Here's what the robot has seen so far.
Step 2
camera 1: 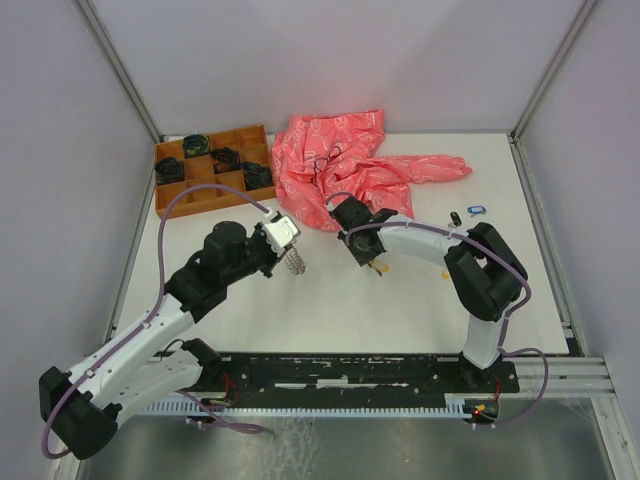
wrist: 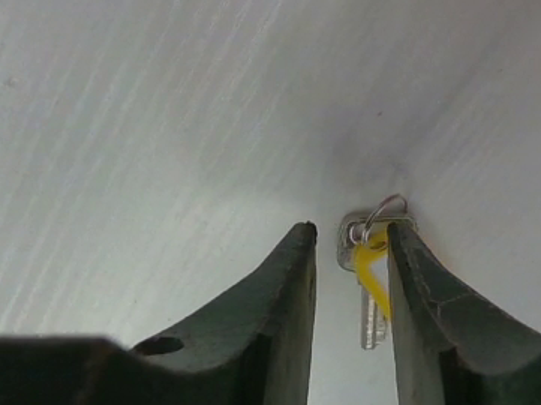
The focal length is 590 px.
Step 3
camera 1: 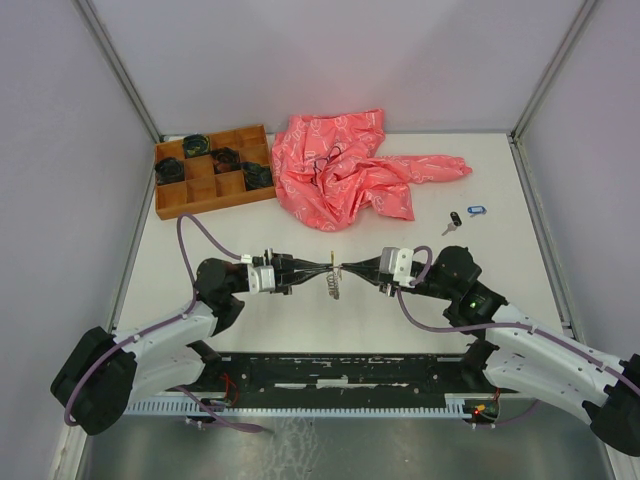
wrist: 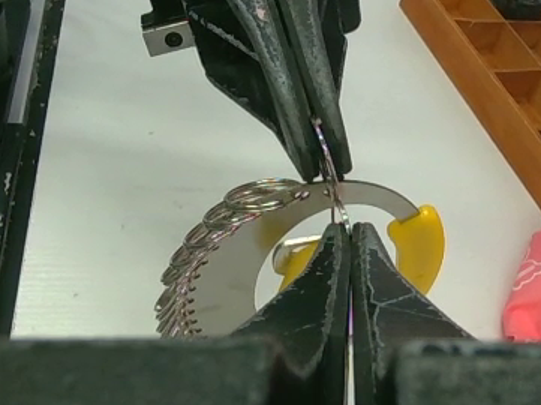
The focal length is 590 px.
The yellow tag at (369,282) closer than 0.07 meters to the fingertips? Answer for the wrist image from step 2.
Yes
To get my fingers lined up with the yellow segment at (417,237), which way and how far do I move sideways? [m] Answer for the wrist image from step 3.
Right by 0.02 meters
